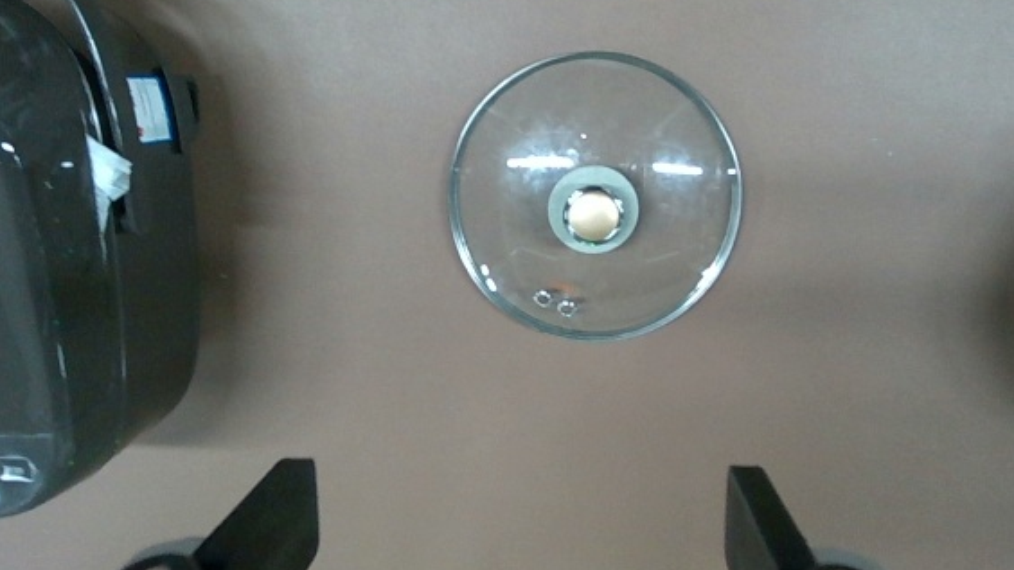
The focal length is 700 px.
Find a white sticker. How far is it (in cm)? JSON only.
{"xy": [151, 110], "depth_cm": 48.7}
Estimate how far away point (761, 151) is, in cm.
56.5
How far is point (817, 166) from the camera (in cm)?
56.6
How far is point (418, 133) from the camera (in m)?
0.569
